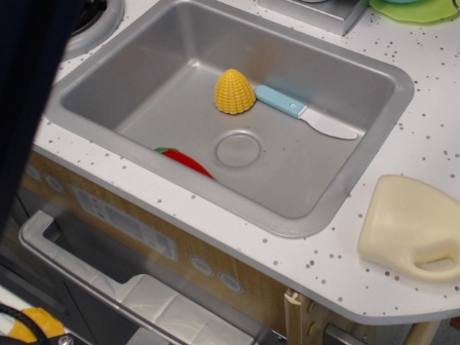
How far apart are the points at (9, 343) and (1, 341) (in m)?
0.004
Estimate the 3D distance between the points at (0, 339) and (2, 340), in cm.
0.1
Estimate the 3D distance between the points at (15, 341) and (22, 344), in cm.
0.3
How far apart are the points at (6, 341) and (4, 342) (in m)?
0.001
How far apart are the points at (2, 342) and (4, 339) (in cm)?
0.1
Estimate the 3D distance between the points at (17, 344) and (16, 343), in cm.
0.1
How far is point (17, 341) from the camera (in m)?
0.265
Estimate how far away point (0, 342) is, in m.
0.265
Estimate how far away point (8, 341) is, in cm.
26.5
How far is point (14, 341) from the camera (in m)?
0.265
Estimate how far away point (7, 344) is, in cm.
26.4
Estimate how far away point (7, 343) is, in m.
0.265
